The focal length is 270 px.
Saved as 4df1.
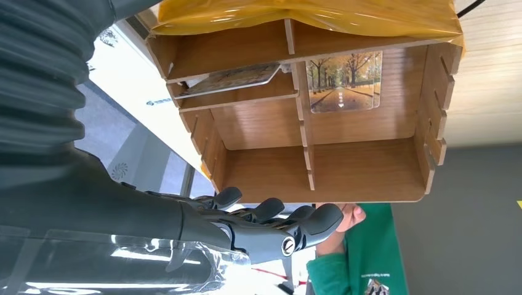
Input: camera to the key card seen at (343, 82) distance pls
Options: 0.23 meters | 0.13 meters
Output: 0.23 meters
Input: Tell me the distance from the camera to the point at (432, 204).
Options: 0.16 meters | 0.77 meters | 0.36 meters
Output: 0.36 meters
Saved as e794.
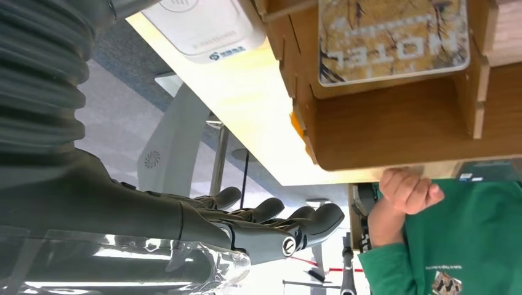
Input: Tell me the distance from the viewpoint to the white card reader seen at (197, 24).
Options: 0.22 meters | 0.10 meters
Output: 0.22 meters
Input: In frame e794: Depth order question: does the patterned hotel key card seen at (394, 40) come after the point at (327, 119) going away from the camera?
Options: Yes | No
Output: No
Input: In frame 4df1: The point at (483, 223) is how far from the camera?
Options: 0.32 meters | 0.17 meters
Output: 0.32 meters
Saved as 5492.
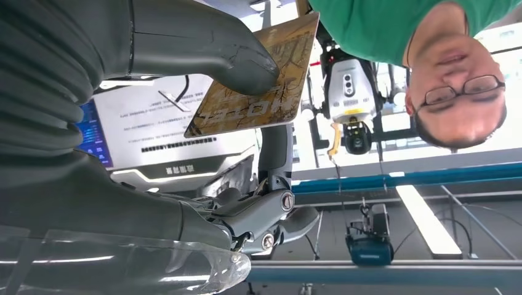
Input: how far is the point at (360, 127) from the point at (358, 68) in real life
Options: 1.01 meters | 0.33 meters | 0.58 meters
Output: 0.33 meters
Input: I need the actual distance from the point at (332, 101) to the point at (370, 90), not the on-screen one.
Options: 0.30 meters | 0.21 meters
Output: 0.21 meters
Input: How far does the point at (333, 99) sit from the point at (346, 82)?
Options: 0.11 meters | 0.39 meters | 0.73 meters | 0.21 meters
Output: 0.11 meters
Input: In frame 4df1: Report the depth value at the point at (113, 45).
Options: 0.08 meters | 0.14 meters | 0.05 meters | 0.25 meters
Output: 0.25 meters
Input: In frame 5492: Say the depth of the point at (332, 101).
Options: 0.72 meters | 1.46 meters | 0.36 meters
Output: 1.46 meters
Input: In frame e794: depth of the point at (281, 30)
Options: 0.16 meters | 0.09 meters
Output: 0.16 meters
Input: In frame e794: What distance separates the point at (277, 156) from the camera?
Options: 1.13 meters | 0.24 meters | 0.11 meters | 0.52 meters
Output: 0.52 meters
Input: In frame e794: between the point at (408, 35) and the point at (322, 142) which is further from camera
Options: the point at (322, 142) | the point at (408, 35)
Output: the point at (322, 142)
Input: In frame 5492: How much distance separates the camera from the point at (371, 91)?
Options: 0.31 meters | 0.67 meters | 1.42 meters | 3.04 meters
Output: 1.42 meters
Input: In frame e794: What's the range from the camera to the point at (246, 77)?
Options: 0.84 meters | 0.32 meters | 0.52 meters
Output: 0.32 meters
